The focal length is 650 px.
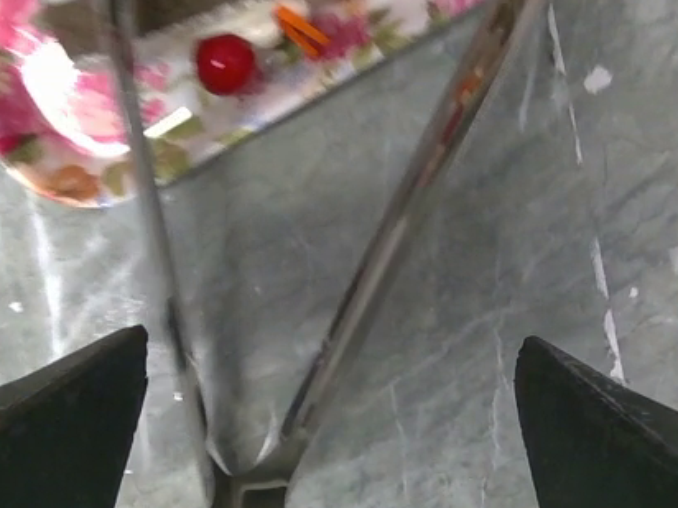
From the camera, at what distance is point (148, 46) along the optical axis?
13.3cm

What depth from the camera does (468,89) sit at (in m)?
0.16

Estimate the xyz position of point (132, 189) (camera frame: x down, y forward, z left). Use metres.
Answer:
(-0.016, 0.159, 0.051)

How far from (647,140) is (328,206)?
0.09 m

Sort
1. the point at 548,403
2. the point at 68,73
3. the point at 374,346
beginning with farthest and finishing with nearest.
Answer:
the point at 374,346 → the point at 68,73 → the point at 548,403

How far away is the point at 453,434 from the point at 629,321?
0.202 ft

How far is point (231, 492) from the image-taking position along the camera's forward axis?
0.19m

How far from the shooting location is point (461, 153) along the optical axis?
169mm

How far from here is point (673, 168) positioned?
0.17 m

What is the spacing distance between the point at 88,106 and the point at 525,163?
11.2cm

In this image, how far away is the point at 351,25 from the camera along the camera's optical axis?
151 mm

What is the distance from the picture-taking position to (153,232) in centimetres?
17.1

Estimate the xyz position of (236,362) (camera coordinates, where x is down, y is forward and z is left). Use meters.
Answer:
(0.031, 0.182, 0.029)

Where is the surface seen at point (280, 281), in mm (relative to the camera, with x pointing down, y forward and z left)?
(8, 176, 16)

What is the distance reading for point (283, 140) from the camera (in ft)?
0.54

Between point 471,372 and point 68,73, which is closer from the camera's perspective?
point 68,73

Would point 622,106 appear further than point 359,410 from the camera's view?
No

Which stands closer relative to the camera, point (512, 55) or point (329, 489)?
point (512, 55)

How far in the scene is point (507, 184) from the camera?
0.563 feet

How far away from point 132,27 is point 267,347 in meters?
0.09

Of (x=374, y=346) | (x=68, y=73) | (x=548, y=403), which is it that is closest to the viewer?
(x=548, y=403)

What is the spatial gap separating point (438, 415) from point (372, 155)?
80 mm

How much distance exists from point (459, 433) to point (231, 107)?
0.378 ft
